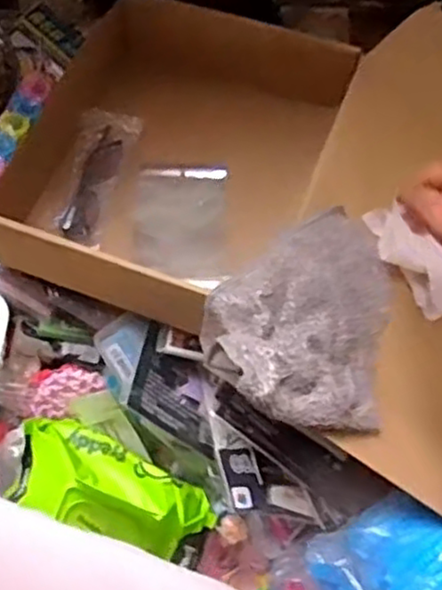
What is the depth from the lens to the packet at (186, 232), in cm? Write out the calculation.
Edges: (181, 165), (181, 280)
Real size parallel to the image plane ~ 11.6 cm
Size in pixels = 280 - 165 = 115 px
Focal length ~ 710 px
Distance = focal length * real size / size in pixels = 710 * 11.6 / 115 = 71.6 cm
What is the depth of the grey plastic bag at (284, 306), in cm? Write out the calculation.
Edges: (335, 207), (335, 432)
Real size parallel to the image plane ~ 18.5 cm
Size in pixels = 432 - 207 = 225 px
Distance = focal length * real size / size in pixels = 710 * 18.5 / 225 = 58.4 cm
